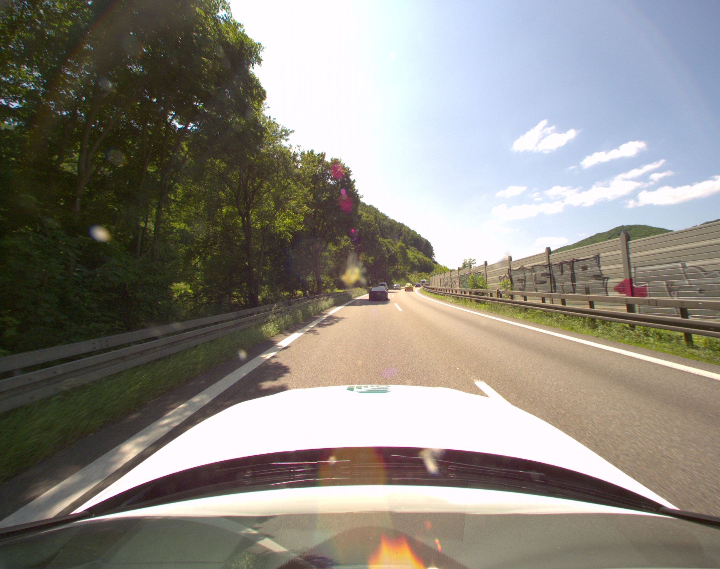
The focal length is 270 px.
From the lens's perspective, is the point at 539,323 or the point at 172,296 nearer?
the point at 172,296

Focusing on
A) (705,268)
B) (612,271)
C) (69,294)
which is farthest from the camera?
(612,271)

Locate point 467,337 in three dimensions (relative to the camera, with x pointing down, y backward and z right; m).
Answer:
(1.55, -7.76, 2.96)

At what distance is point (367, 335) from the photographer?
8.11 meters

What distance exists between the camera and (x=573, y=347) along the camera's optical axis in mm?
6489

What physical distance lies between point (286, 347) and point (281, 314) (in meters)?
3.43

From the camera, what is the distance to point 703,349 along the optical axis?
569cm

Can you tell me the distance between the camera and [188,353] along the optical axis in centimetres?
543

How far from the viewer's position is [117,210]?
7.88 meters

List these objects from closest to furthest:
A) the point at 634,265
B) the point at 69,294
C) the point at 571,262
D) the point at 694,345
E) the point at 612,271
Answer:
the point at 69,294
the point at 694,345
the point at 634,265
the point at 612,271
the point at 571,262

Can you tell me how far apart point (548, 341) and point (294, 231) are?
841 inches

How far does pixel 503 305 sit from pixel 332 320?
9.13 meters

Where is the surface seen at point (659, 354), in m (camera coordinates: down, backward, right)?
(1.51, -5.76, 6.30)

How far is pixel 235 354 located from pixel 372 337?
3526 mm

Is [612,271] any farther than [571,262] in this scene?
No

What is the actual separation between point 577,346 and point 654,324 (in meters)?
2.09

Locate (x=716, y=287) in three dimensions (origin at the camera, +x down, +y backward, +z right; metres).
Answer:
(0.11, -7.04, 9.19)

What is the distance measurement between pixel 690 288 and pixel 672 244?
1.35 metres

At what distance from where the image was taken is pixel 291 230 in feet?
74.1

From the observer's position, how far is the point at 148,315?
8.56 metres

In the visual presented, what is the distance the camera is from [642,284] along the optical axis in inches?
352

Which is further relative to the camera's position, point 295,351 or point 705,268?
point 705,268

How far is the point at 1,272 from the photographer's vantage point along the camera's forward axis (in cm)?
423
